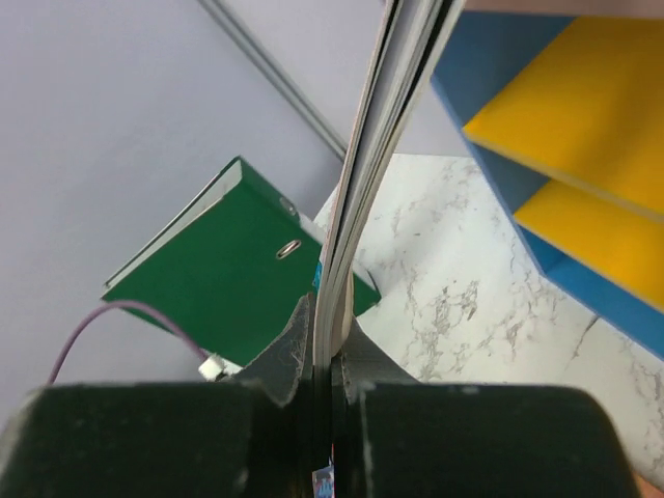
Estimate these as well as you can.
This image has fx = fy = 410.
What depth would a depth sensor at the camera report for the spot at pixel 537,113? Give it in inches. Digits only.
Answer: 12.0
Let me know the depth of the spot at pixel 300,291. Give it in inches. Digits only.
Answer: 24.2
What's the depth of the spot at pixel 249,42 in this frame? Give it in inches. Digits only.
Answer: 30.4
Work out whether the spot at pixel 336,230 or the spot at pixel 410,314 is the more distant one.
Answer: spot at pixel 410,314
